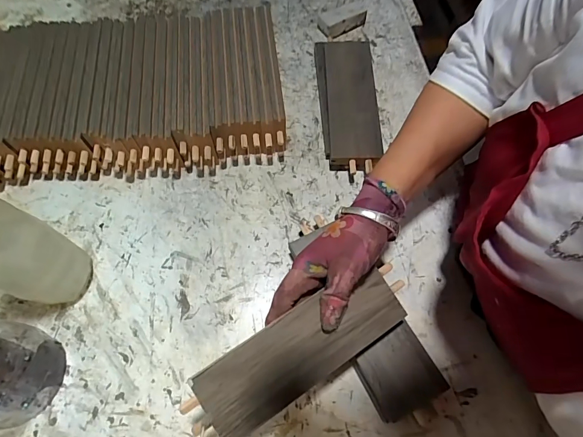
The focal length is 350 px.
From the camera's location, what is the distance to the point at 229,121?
1.428 feet

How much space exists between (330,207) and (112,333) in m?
0.295

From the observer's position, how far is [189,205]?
1.488 feet

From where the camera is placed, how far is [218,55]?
1.614ft

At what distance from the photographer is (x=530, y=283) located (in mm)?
259

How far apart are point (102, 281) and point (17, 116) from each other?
0.757ft

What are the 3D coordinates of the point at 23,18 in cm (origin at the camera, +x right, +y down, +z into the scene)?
(-47.0, -34.8, 61.5)

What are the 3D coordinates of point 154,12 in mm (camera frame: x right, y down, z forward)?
(-244, -361, 631)

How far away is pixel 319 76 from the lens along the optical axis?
0.527 metres

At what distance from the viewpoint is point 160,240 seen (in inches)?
16.94

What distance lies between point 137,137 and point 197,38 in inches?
7.16

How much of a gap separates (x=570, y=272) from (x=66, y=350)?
0.456 m

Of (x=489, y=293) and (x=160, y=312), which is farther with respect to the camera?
(x=160, y=312)

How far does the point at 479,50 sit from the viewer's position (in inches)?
12.80

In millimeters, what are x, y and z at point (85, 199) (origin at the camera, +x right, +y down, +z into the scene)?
(-271, -25, 454)

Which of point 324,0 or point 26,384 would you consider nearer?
point 26,384

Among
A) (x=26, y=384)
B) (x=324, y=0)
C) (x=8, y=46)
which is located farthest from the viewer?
(x=324, y=0)

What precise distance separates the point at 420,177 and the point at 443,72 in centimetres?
10.2

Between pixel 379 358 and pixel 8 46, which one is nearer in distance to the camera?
pixel 379 358

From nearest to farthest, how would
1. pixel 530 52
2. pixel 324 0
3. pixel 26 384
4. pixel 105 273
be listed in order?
pixel 530 52
pixel 26 384
pixel 105 273
pixel 324 0

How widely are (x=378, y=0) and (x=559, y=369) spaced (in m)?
0.581

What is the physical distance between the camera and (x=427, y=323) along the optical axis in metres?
0.394

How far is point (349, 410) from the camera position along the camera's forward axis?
35.6cm
